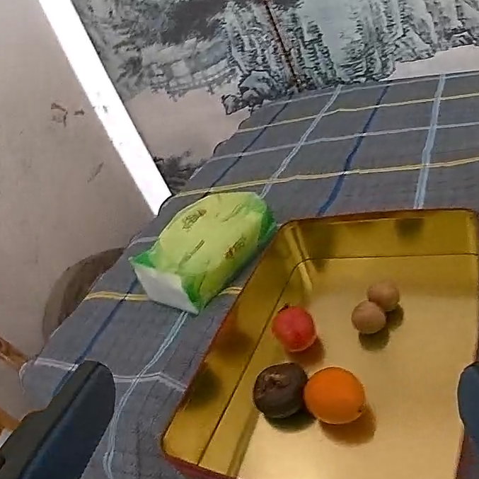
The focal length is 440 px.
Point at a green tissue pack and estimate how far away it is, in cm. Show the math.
Position in the image: (216, 235)
Opposite edges: (174, 217), (233, 277)
Apparent size = √((233 - 174)² + (277 - 217)²) = 84 px
True size ≈ 8.4 cm
Distance = focal length × true size / apparent size = 440 × 8.4 / 84 = 44.0 cm
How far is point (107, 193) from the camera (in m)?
1.151
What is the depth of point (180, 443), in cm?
25.6
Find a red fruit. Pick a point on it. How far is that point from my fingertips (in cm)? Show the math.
Where the fingertips would meet: at (285, 355), depth ≈ 13.1 cm
Red fruit: at (294, 328), depth ≈ 31.7 cm
Forward = object depth - fingertip depth = 31.7 - 13.1 = 18.6 cm
Right of the fingertips ≈ 0.7 cm
Down from the fingertips ≈ 2.9 cm
Distance = √(forward² + right² + down²) = √(18.6² + 0.7² + 2.9²) = 18.8 cm
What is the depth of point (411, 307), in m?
0.328
